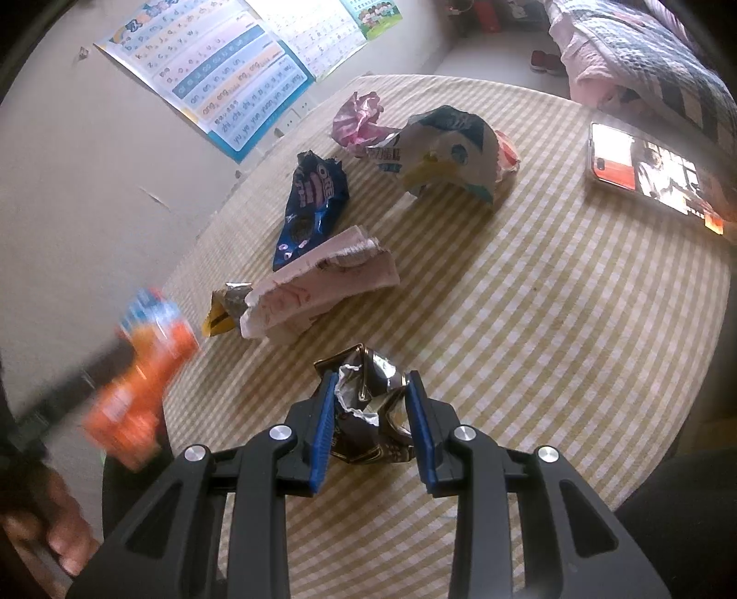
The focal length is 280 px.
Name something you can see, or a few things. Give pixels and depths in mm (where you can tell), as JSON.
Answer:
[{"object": "pink torn wrapper", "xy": [323, 286], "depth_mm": 162}, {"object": "phone", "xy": [654, 175]}, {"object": "wall poster", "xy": [217, 79]}, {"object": "blue Oreo pack", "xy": [313, 203], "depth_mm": 226}, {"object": "yellow-and-dark scrap", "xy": [226, 311], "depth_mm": 212}, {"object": "dark foil wrapper", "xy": [369, 396], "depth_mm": 114}]

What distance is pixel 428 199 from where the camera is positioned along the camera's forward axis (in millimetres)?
190

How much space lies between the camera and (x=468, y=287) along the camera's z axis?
153 millimetres

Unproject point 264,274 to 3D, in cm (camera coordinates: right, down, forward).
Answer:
(-9.6, -3.4, 24.9)

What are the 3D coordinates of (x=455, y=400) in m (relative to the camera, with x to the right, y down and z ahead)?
(0.044, 0.045, 0.134)

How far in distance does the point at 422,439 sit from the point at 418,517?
0.078 m

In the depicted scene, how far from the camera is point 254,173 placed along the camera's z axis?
1.191ft

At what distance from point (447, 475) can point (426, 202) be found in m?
0.176

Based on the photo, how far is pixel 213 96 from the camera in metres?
0.467

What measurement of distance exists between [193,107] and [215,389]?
2.155ft

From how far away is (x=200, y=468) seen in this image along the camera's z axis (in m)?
0.058

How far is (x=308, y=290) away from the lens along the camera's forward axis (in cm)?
16.4

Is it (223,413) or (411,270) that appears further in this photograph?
(223,413)

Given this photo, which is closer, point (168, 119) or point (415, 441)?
point (415, 441)

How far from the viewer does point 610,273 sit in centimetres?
11.2

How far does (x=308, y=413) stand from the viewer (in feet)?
0.295

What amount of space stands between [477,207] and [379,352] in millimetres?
113

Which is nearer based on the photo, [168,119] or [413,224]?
[413,224]
